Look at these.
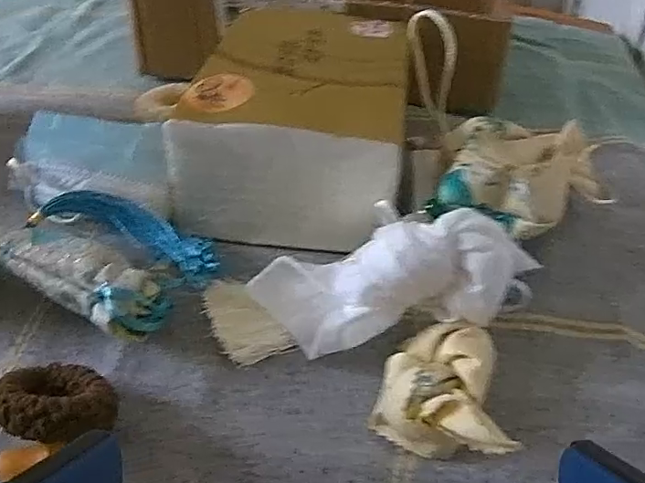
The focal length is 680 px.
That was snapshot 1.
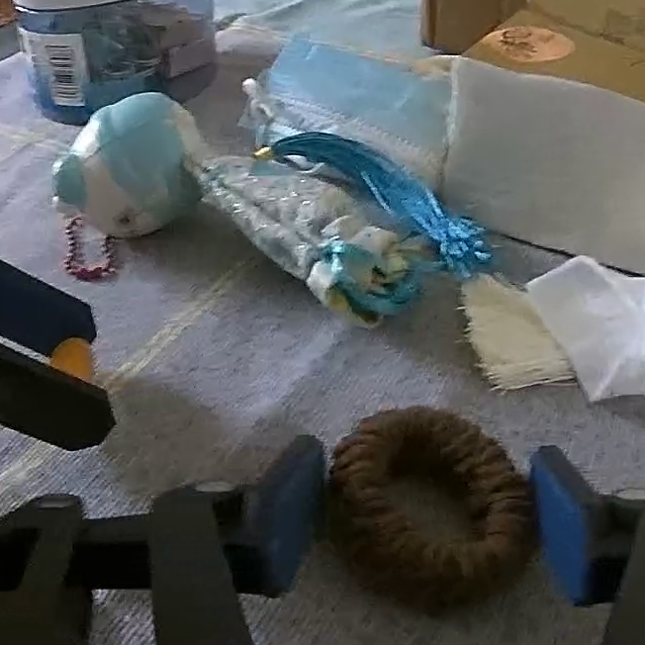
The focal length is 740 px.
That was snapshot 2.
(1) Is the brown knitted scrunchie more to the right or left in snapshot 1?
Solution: Left.
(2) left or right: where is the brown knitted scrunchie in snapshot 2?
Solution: Right.
